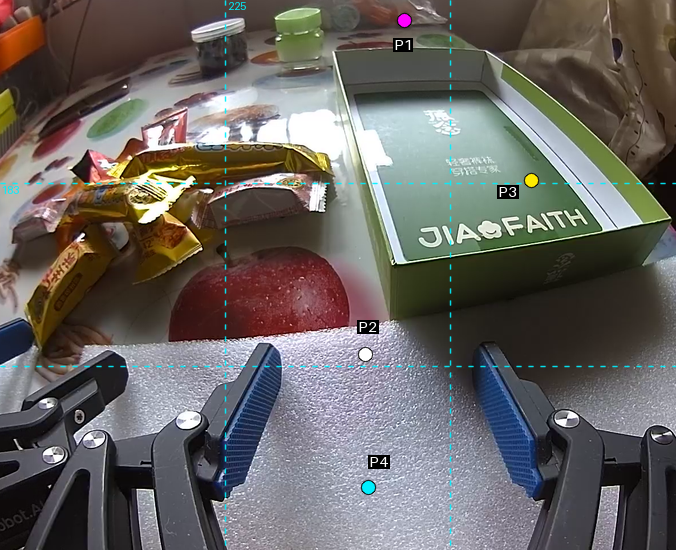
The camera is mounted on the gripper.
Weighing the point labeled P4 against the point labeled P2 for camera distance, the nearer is the point labeled P4.
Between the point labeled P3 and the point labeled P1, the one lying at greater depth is the point labeled P1.
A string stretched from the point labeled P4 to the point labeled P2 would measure 1.9 in.
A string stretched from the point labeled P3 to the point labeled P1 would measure 16.2 in.
